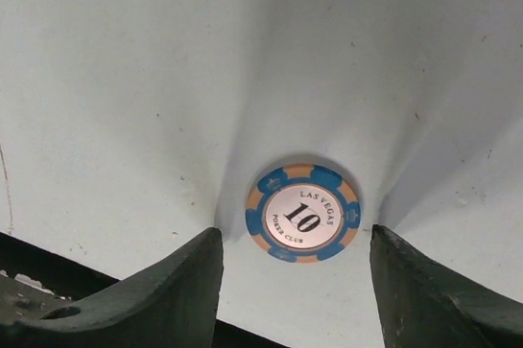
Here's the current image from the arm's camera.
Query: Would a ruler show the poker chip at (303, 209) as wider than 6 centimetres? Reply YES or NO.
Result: NO
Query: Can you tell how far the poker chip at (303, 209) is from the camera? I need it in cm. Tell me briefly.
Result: The poker chip at (303, 209) lies at roughly 14 centimetres from the camera.
